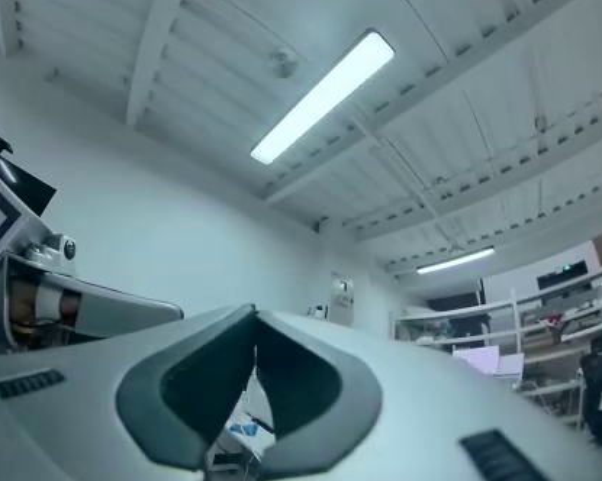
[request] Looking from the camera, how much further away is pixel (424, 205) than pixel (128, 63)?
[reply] 1.50 meters
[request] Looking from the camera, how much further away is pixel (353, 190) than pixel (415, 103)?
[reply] 1.19 meters
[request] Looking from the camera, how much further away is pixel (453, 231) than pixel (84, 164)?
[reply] 1.80 meters
